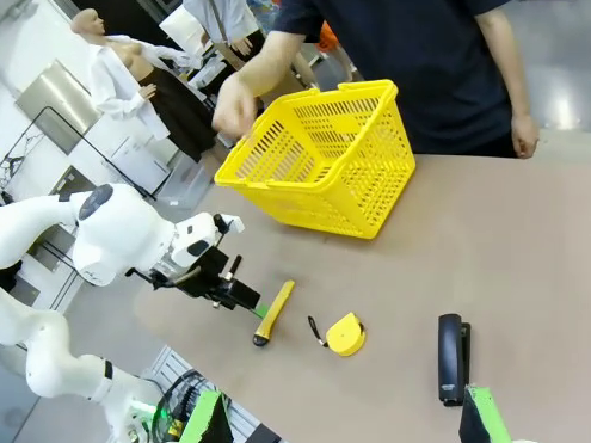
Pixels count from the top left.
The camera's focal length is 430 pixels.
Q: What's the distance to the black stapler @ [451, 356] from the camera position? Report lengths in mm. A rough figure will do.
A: The photo places the black stapler @ [451, 356] at a depth of 526mm.
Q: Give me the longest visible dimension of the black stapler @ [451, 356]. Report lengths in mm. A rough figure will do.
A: The estimated length of the black stapler @ [451, 356] is 119mm.
